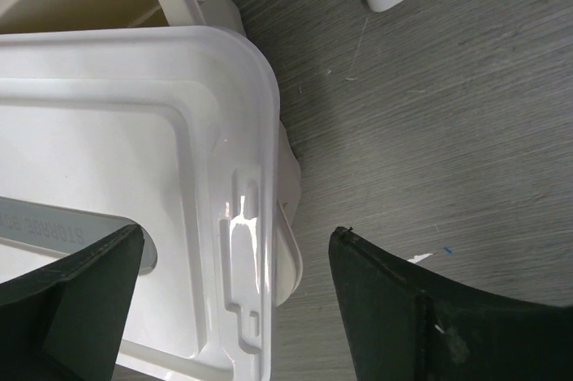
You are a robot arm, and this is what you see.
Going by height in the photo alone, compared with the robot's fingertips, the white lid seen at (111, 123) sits higher.
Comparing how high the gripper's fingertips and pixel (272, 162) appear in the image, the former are lower.
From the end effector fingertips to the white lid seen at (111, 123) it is 8 centimetres.
